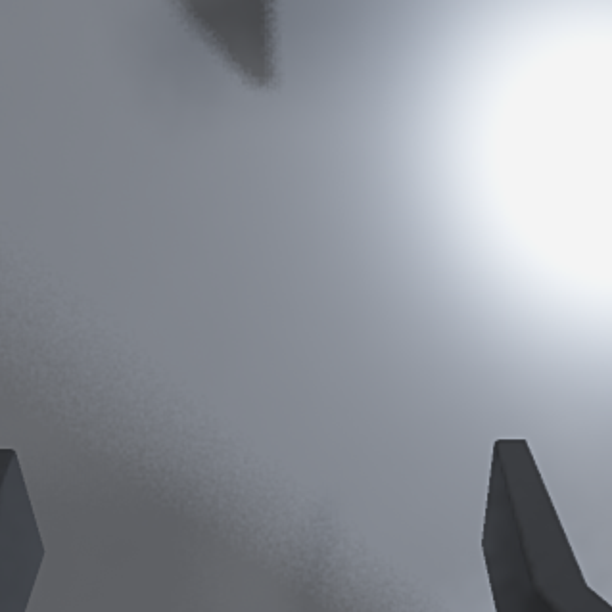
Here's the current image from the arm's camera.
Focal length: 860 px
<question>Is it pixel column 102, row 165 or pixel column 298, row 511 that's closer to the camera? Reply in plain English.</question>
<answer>Comparing how far pixel column 102, row 165 and pixel column 298, row 511 are from the camera, the nearer is pixel column 102, row 165.</answer>
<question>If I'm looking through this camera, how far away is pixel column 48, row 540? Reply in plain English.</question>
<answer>Judging by eye, pixel column 48, row 540 is 25.7cm from the camera.</answer>
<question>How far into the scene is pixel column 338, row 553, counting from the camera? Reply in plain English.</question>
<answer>The range from the camera to pixel column 338, row 553 is 25.9cm.</answer>
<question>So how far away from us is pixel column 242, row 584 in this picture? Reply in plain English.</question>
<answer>Judging by eye, pixel column 242, row 584 is 26.8cm from the camera.</answer>
